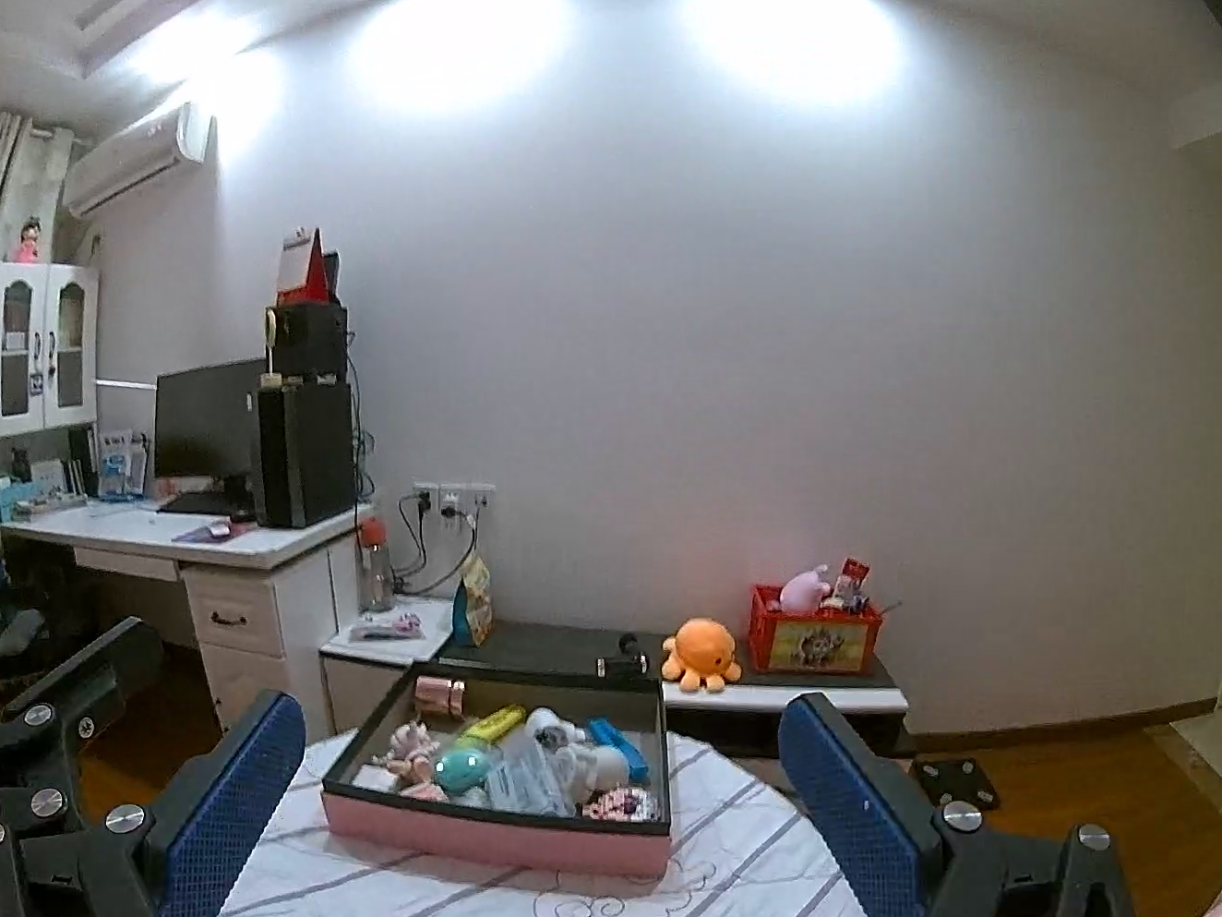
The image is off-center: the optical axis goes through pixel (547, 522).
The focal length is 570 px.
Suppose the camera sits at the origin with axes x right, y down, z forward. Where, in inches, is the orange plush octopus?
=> (14.7, 10.8, 49.3)
